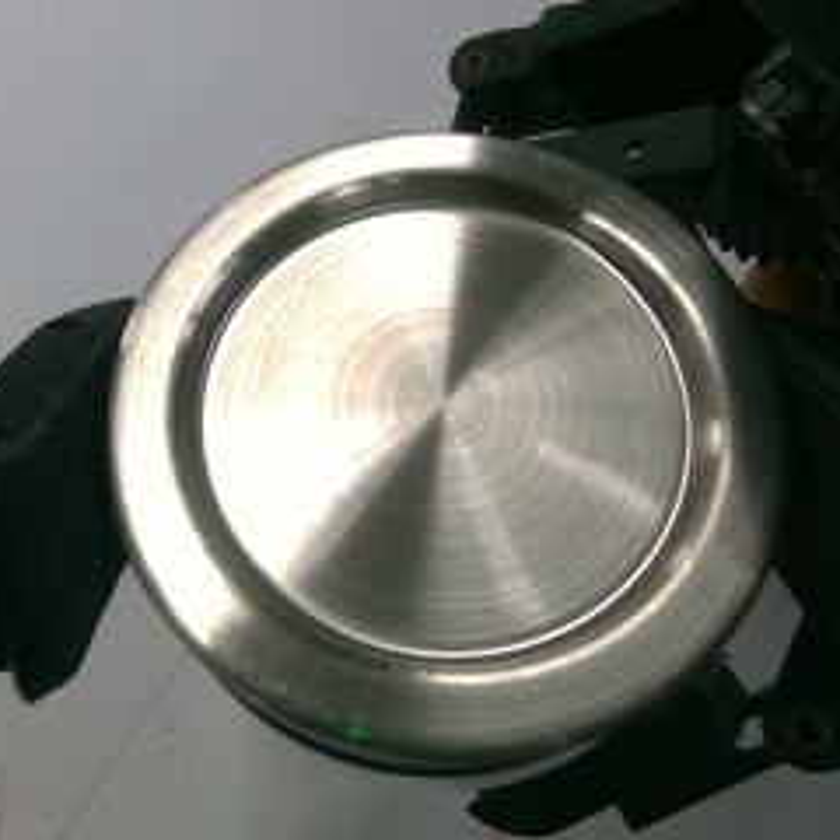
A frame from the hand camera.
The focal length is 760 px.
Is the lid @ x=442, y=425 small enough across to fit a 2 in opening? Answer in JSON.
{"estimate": false}
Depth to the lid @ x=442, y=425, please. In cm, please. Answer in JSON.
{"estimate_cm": 8.3}
